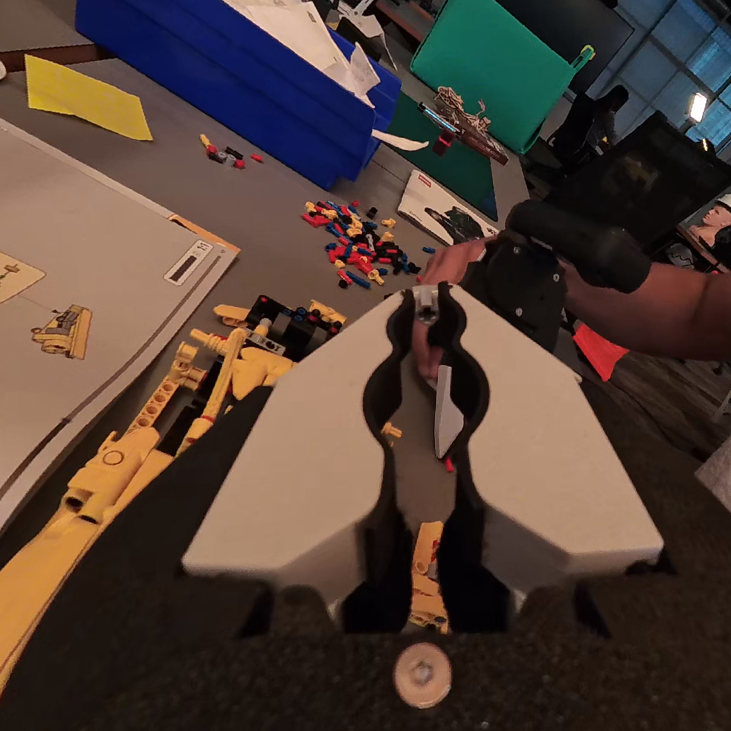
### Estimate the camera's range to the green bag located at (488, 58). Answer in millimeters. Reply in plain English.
1204mm, roughly.

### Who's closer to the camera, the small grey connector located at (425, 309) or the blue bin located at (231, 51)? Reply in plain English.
The small grey connector is nearer the lens.

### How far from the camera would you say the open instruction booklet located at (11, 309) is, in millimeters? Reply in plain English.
Roughly 253mm.

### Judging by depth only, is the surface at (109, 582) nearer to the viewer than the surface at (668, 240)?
Yes.

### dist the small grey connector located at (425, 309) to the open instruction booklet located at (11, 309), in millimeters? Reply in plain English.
Straight line: 215mm.

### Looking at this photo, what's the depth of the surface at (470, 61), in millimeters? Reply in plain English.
Maybe 1223mm.

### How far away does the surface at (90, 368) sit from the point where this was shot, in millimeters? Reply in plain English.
About 245mm.

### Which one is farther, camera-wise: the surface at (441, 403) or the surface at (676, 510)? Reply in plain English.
The farther one is the surface at (441, 403).

